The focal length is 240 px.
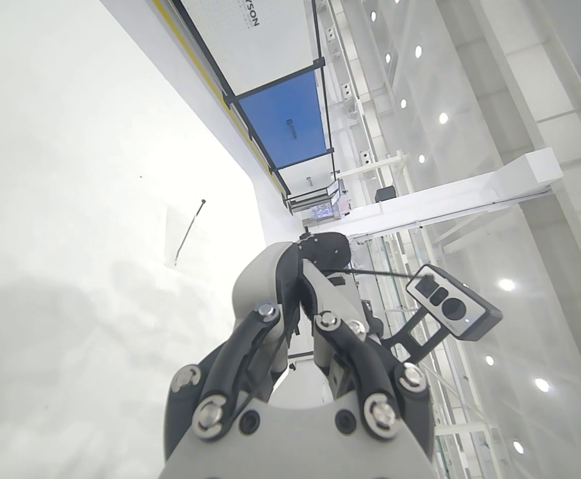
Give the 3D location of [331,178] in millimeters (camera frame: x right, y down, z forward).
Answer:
(663, -967, 3720)

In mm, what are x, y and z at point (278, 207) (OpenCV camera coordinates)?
(-175, -458, 3379)

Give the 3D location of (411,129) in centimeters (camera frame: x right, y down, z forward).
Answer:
(246.7, -222.0, 475.4)

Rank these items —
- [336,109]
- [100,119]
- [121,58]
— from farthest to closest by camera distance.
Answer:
[336,109] → [121,58] → [100,119]

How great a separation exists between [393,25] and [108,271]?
6447mm

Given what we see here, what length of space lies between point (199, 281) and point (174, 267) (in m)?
0.05

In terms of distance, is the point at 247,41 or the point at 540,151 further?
the point at 540,151

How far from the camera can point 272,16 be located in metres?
1.76

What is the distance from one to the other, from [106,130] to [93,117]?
14 mm

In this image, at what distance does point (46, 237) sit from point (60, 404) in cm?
12.4

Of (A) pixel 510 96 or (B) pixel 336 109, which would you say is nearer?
(A) pixel 510 96

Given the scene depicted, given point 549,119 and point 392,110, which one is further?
point 392,110

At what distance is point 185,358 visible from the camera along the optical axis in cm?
27.1

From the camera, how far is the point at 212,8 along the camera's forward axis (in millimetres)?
1682

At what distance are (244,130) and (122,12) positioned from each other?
4.781 ft

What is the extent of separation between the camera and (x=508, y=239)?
3401 mm

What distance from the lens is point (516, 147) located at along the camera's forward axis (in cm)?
315.1

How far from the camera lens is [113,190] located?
0.25 meters

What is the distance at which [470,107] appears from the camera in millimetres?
3590

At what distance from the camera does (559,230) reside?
2.79m

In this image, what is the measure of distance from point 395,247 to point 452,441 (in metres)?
4.03

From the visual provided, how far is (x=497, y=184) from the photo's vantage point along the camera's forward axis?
3060mm

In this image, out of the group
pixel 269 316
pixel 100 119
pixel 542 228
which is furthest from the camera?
pixel 542 228
